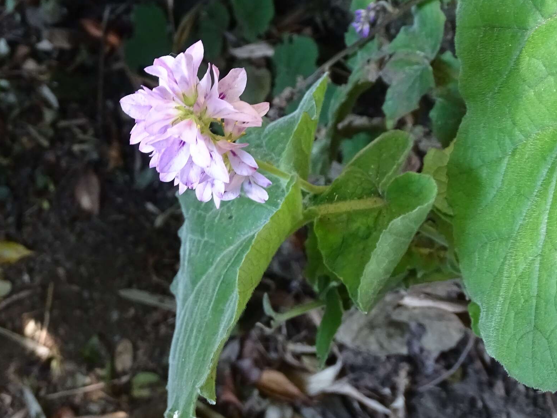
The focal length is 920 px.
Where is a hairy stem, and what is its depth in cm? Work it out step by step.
Position in the image: (284, 175)
Edge pixels: (256, 161), (325, 190)
Size in pixels = sqrt((325 - 256)**2 + (190 - 161)**2) = 75 px
True size ~ 3.1 cm
Distance from the camera = focal length * true size / size in pixels = 920 * 3.1 / 75 = 38.0 cm
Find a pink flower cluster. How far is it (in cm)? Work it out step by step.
Position in the image: (191, 128)
Edge pixels: (154, 61), (255, 201)
Size in pixels = sqrt((255 - 154)**2 + (201 - 61)**2) = 173 px
True size ~ 6.3 cm
Distance from the camera = focal length * true size / size in pixels = 920 * 6.3 / 173 = 33.5 cm
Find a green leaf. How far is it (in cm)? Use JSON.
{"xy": [232, 256], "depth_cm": 40.7}
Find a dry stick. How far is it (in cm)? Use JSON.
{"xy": [394, 17], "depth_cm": 50.7}
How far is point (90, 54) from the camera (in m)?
0.86
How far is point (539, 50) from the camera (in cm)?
35.2
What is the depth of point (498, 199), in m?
0.37
